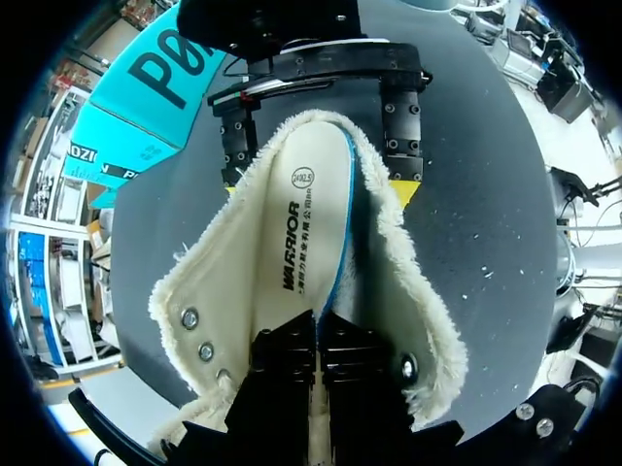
range to the white insole @ (301,214)	93 millimeters
depth at pixel (193,89)	183 millimeters
camera depth of pixel (201,161)	189 millimeters
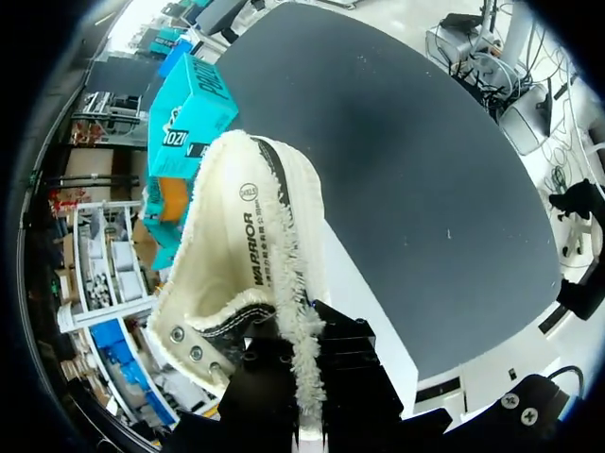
range to pixel (395,89)	265 millimeters
depth at pixel (378,139)	296 millimeters
camera depth of pixel (341,167)	332 millimeters
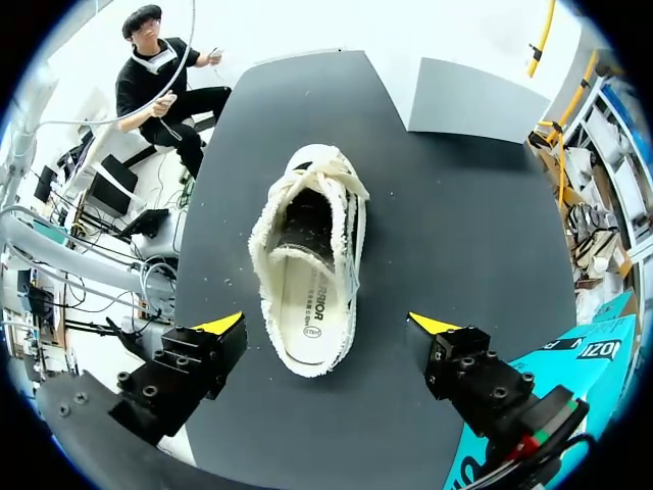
range to the shoe @ (306,255)	169 millimeters
depth at the insole @ (302,305)	210 millimeters
camera depth of pixel (362,155)	295 millimeters
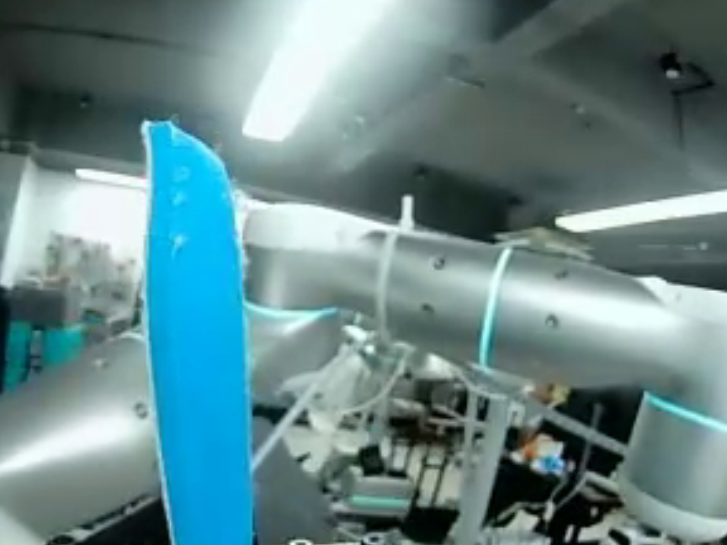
range to pixel (470,74)	2510 millimeters
depth at pixel (432,21)	2454 millimeters
camera depth of pixel (281,69)	2507 millimeters
